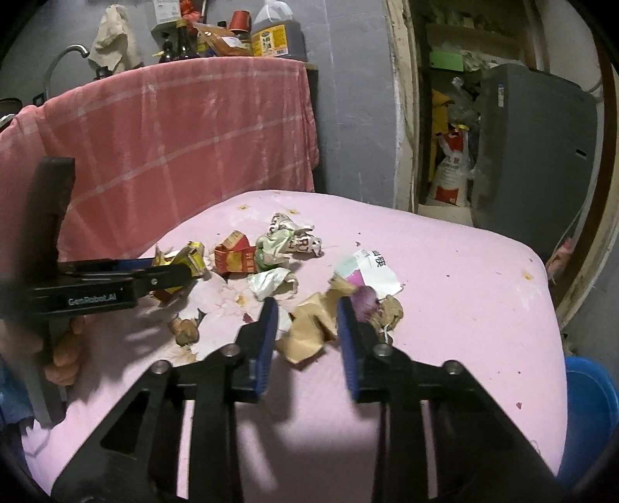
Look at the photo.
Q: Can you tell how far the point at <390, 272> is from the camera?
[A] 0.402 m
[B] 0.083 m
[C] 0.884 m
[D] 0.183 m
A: [D] 0.183 m
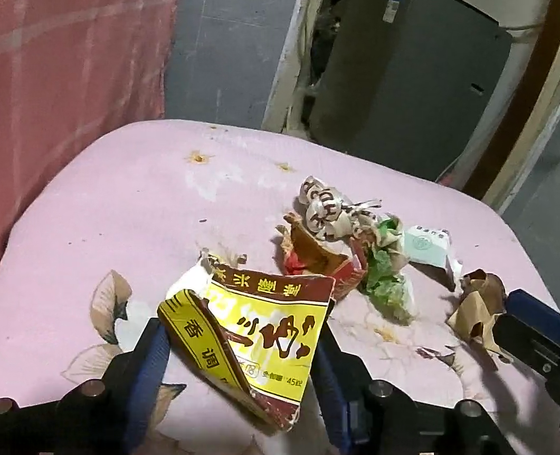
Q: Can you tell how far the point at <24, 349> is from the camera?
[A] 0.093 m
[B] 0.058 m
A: [A] 0.093 m
